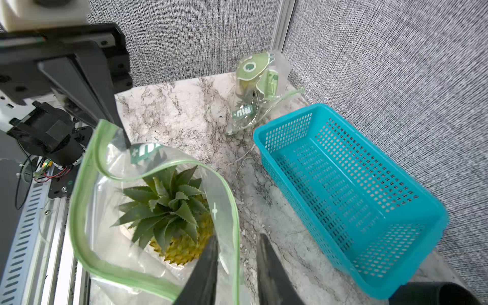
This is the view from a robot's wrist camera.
Question: To grab the pineapple from the side while staying clear of the green zip strip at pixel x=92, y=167, approach from its right or left side, camera's view?
Answer: Right

Question: Tapping the pineapple on its left side as the camera sees it: will that move the pineapple away from the green zip strip?
Answer: Yes

